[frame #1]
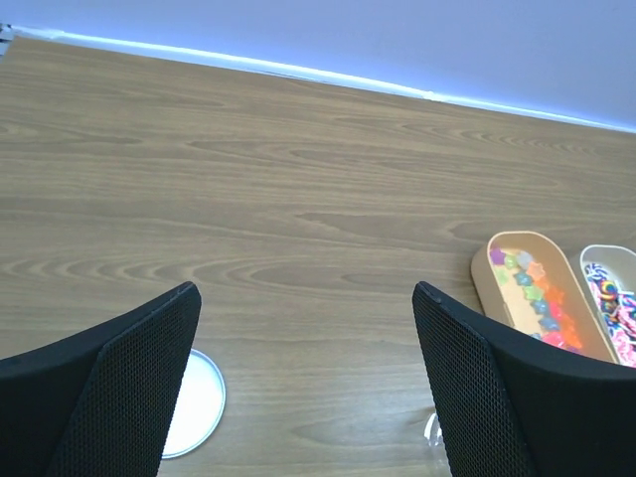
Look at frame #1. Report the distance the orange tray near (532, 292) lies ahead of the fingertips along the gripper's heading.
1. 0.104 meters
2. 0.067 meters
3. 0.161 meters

3

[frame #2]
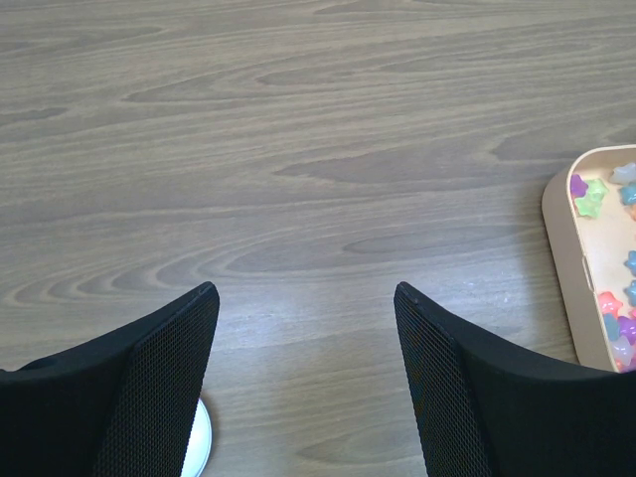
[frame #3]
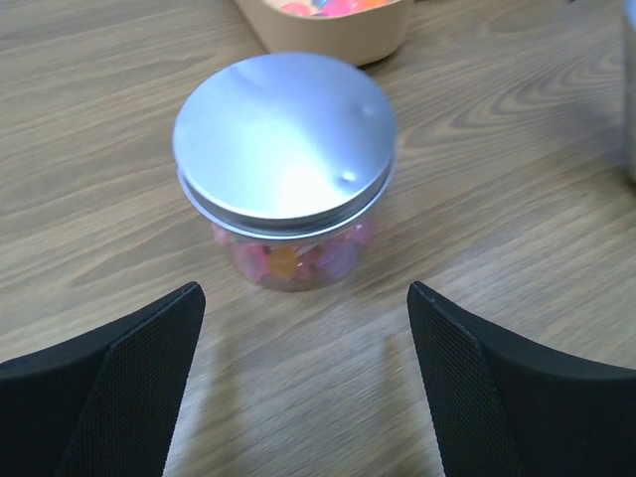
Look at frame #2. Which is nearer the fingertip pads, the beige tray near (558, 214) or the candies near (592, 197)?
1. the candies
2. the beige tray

2

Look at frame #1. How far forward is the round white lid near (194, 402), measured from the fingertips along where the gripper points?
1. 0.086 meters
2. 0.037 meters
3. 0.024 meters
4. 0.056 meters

3

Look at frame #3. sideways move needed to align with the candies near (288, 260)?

Left: 0.007 meters.

